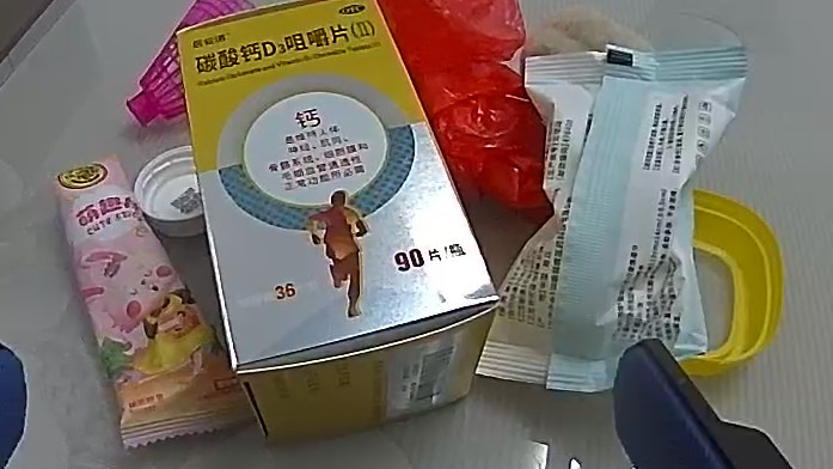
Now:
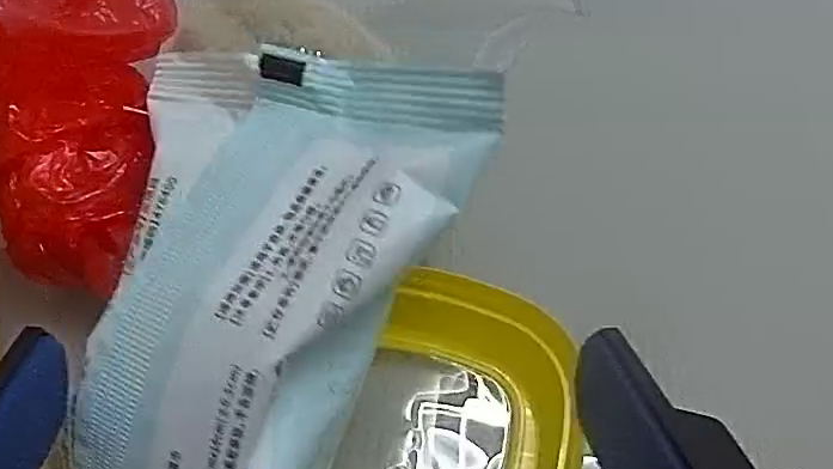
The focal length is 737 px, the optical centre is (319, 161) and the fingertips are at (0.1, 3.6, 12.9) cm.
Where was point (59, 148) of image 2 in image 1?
[471, 106]
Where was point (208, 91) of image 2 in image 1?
[568, 76]
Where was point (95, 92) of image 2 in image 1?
[486, 74]
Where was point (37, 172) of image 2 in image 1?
[460, 118]
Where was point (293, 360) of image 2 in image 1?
[686, 188]
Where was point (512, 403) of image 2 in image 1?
[731, 279]
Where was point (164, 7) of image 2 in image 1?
[521, 26]
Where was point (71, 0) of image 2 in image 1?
[471, 14]
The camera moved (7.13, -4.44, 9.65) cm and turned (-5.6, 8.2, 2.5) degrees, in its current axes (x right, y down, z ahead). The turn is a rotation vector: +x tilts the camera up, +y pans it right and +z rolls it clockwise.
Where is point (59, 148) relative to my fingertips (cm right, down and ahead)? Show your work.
Match in image 1: (471, 106)
Lens distortion: small
With the camera's turn undone = (471, 106) rotated by (5.6, -8.2, -2.5) degrees = (361, 30)
Parallax in x = 361 - 59 = 302 px
Pixels from centre = 361 - 319 = 42 px
Depth = (focal length * move right - pixels from centre * move ahead) / parallax = (737 * 7.13 - 42 * 9.65) / 302 = (5254.81 - 405.3) / 302 = 4849.51 / 302 = 16.1 cm
Right of the camera ≈ -5.9 cm
Down from the camera ≈ -0.3 cm
Offset = (right, down, depth) - fingertips = (-5.9, -0.3, 16.1) - (0.1, 3.6, 12.9) = (-6.0, -3.9, 3.2) cm
Between the fingers? no
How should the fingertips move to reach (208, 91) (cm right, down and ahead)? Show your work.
Match in image 1: (568, 76)
Lens distortion: too large to triangulate
Estimated depth ≈ 13.8 cm
Right of the camera = (x - centre x) * depth / focal length = (208 - 319) * 13.8 / 737 = -2.1 cm
Down from the camera = (y - centre y) * depth / focal length = (91 - 161) * 13.8 / 737 = -1.3 cm
Offset = (right, down, depth) - fingertips = (-2.1, -1.3, 13.8) - (0.1, 3.6, 12.9) = (-2.2, -4.9, 0.9) cm
Between the fingers? no
